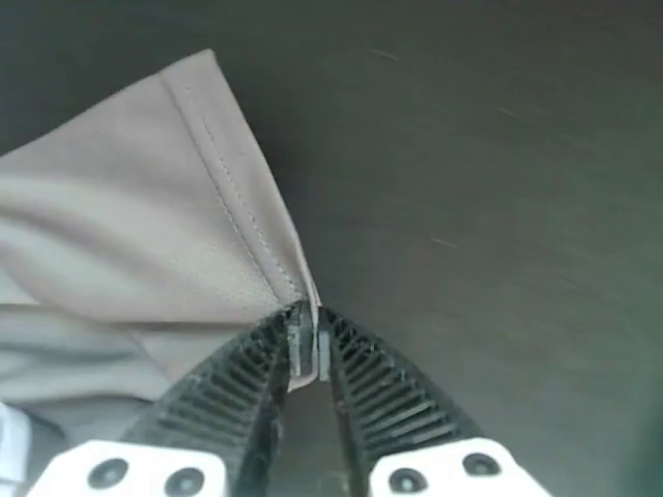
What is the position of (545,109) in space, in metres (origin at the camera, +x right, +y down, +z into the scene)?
(0.079, -0.048, 0.171)

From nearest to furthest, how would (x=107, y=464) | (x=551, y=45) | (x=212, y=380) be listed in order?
(x=107, y=464) < (x=212, y=380) < (x=551, y=45)

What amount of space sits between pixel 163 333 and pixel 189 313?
0.01 meters

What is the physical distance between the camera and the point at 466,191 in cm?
17.5

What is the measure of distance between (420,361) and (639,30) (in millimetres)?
144

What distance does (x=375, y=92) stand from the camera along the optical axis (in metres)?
0.17

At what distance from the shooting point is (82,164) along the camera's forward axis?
15.6cm

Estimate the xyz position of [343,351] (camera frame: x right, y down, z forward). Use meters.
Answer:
(0.004, 0.026, 0.110)

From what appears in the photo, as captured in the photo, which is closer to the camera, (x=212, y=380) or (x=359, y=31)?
(x=212, y=380)

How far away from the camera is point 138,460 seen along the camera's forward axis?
0.07 meters

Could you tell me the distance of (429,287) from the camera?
179 millimetres

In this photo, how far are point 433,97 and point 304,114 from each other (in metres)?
0.05

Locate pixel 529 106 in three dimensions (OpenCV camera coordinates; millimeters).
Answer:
(74, -49, 171)

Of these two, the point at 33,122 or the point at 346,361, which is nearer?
the point at 346,361

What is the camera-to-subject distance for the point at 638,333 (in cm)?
17.7

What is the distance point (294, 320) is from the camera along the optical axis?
0.12m

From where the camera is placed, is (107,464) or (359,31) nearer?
(107,464)

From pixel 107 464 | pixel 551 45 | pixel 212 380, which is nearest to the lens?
pixel 107 464

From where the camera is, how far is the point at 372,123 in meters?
0.17

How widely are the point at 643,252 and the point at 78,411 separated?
0.21 metres

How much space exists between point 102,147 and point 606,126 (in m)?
0.18

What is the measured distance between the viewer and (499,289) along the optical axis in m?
0.18

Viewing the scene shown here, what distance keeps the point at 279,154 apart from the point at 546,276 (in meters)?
0.11
